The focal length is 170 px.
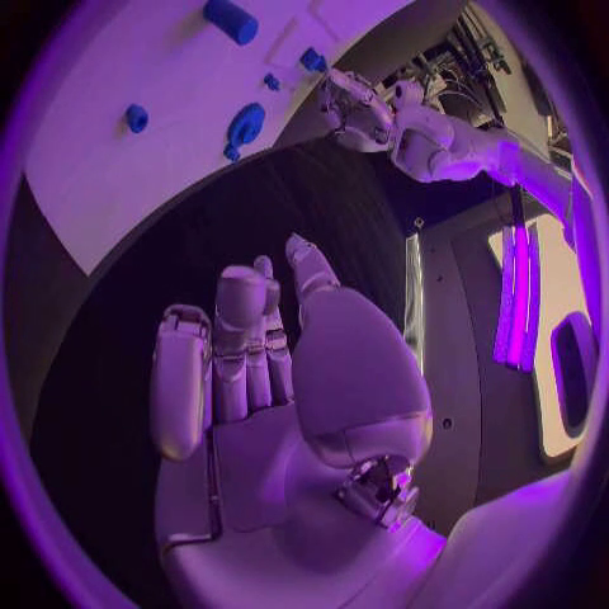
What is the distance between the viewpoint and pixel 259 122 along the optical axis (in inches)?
7.25

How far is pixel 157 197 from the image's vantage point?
14.9 cm

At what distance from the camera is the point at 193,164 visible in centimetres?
16.5

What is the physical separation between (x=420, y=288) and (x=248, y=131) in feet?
7.50

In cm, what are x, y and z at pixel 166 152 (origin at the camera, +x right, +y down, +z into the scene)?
(-13.2, -11.9, 11.2)

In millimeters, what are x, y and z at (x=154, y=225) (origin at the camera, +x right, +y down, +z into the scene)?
(-212, -91, 183)

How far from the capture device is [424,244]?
2.06 metres

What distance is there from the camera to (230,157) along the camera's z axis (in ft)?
0.67

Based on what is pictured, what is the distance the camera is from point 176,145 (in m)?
0.12

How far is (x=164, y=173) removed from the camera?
0.428ft

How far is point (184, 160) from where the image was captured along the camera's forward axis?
0.14m

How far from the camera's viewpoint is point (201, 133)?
0.13 meters

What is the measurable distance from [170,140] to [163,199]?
0.269 feet

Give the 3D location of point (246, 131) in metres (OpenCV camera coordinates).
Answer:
(-0.072, -0.185, 0.178)
